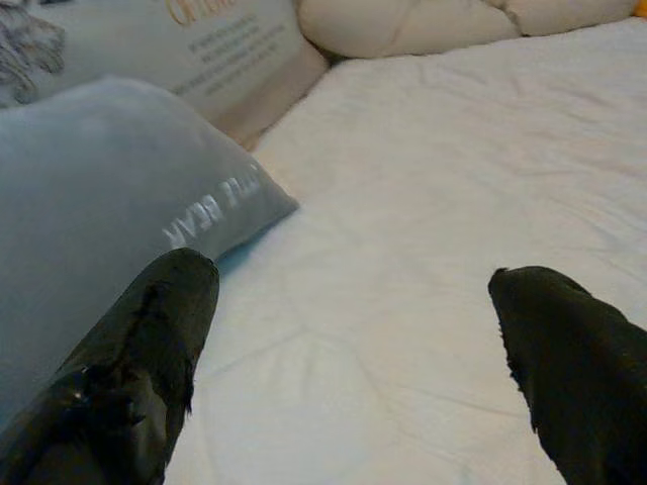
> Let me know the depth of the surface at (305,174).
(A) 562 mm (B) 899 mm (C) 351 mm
A
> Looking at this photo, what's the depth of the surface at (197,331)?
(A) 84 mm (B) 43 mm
A
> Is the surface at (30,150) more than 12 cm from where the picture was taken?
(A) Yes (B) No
A
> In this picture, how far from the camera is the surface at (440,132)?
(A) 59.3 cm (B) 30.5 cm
A
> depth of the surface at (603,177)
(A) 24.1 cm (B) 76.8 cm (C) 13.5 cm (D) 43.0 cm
D
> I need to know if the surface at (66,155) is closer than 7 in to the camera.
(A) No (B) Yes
A
